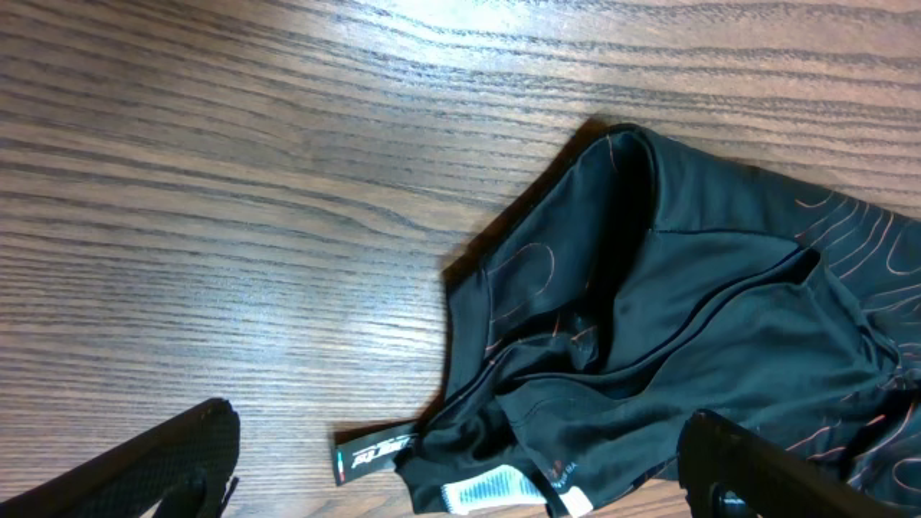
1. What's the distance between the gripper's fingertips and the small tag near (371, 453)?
That's about 13.9 cm.
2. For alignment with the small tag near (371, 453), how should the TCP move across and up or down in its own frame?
It's 4.1 cm to the left and 10.3 cm down in the gripper's frame.
